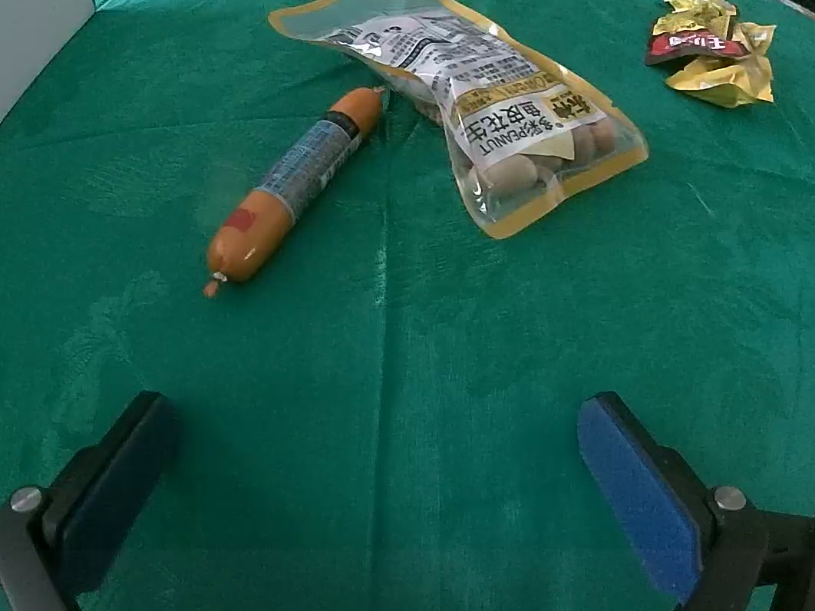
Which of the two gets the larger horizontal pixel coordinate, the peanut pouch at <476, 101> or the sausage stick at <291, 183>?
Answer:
the peanut pouch
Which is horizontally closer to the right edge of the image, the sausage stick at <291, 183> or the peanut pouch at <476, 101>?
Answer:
the peanut pouch
